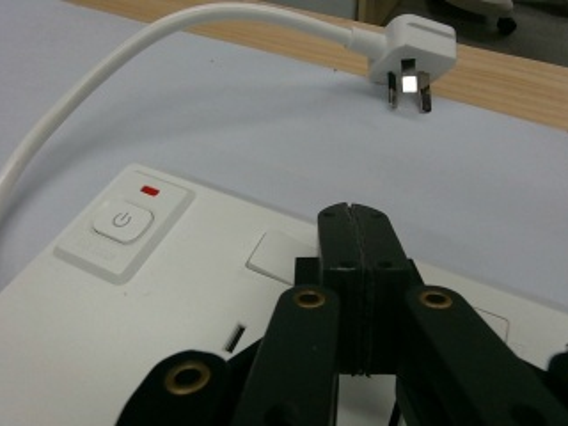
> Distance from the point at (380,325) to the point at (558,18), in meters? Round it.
1.87 meters.
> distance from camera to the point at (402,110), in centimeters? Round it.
19 centimeters.
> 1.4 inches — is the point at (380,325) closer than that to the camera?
No.
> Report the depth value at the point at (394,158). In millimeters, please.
171 millimeters.
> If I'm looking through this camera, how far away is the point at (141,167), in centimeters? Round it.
14 centimeters.
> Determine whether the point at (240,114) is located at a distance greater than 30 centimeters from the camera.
No.
